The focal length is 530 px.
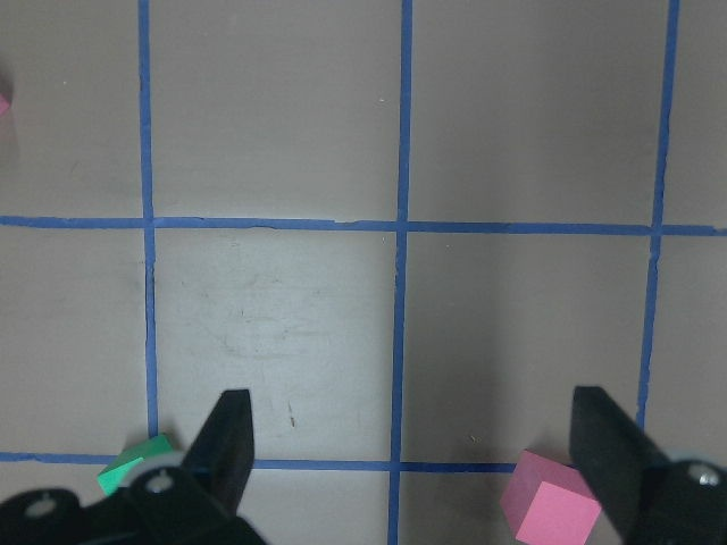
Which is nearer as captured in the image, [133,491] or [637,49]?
[133,491]

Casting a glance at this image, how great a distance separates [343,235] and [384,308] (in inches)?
3.14

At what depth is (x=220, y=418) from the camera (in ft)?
0.412

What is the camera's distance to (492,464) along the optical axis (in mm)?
527

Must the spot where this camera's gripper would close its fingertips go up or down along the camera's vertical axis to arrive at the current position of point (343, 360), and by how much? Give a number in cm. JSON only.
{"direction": "down", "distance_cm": 4.9}

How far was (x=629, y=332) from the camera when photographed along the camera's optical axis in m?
0.511

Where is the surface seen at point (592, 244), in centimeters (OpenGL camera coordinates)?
(20.7, 2.5, -50.2)

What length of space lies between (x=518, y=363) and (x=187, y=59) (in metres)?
0.422

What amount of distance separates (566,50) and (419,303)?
26.8cm

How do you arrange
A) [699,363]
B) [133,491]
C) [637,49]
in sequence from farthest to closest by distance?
1. [699,363]
2. [637,49]
3. [133,491]

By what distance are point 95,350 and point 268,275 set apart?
0.185 m

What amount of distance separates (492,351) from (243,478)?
408mm

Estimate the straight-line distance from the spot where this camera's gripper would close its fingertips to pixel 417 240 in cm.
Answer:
35.1

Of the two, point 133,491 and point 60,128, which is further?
point 60,128

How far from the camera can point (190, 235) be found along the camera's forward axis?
0.503 m

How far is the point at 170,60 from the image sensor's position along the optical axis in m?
0.486

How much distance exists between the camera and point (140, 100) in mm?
490

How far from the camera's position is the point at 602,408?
0.128 meters

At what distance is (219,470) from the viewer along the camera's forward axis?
0.115m

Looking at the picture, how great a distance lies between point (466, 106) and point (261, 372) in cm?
31.9

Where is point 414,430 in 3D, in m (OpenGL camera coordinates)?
(0.041, -0.158, -0.524)

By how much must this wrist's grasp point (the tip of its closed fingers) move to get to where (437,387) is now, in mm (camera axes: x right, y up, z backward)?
(52, -76, -360)

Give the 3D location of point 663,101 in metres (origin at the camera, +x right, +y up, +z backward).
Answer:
(0.267, 0.155, -0.487)

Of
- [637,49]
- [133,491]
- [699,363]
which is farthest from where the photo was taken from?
[699,363]

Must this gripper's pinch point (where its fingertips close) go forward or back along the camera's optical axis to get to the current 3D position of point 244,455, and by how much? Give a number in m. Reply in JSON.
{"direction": "back", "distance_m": 0.023}

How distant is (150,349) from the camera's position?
51.6 centimetres

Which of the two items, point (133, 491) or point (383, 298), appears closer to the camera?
point (133, 491)
